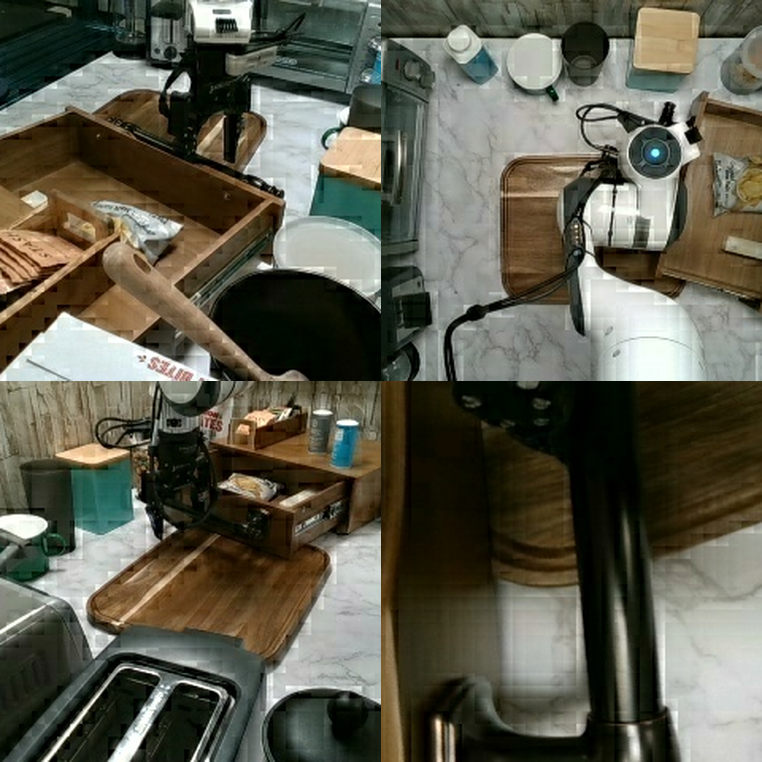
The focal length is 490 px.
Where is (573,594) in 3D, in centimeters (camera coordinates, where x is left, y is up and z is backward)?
(-0.1, -1.0, -21.5)

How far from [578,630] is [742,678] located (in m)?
0.07

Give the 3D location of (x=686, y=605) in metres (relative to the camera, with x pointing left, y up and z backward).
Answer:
(-0.050, -0.015, -0.210)

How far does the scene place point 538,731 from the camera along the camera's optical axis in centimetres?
21.8

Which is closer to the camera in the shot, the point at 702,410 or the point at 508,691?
the point at 702,410

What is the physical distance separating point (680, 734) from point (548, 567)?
9.2 centimetres

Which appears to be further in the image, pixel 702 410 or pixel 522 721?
pixel 522 721

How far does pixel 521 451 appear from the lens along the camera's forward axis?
205mm

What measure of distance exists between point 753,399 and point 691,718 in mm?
136

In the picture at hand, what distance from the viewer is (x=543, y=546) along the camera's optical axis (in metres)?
0.21

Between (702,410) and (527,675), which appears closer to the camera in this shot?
(702,410)

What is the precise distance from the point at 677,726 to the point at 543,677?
6.2cm

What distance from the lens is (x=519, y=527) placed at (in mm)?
206

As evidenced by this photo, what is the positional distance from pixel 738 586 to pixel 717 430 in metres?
0.07

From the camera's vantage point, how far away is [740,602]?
8.18 inches

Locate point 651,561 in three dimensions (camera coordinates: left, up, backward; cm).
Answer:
(-3.5, 0.4, -20.9)

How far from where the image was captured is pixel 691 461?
0.20 metres

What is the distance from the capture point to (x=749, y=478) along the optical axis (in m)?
0.20

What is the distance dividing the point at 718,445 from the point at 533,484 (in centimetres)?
7.8

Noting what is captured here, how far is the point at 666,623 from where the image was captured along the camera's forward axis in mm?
211

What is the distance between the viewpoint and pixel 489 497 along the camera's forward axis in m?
0.21
